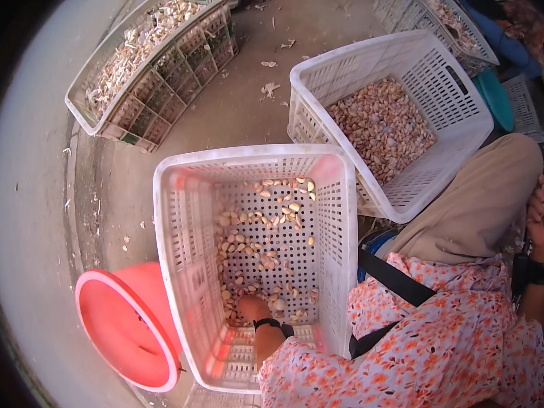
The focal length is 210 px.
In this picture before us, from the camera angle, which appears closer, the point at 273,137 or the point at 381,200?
the point at 381,200

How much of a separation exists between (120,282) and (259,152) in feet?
1.346

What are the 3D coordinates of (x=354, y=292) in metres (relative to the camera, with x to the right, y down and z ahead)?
(0.139, 0.153, 0.315)

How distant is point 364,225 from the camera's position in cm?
63.3

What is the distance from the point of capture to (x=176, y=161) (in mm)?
346

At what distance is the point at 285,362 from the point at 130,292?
1.122 feet

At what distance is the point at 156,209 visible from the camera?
13.56 inches

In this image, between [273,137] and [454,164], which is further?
[273,137]

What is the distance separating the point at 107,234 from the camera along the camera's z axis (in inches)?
27.34

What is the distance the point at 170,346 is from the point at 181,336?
0.041 m

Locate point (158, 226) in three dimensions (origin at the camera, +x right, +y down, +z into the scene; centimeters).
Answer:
(-21.0, 3.8, 34.3)

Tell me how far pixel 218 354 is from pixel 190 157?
53.2 cm

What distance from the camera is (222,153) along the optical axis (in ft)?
1.112

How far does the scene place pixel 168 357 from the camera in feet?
1.064

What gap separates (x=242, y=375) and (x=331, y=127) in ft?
1.975

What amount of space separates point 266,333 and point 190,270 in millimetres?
227

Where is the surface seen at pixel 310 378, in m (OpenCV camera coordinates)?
(0.040, 0.212, 0.186)

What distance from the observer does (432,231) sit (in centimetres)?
25.1

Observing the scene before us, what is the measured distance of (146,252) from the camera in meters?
0.680

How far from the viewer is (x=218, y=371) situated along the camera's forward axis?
407 millimetres
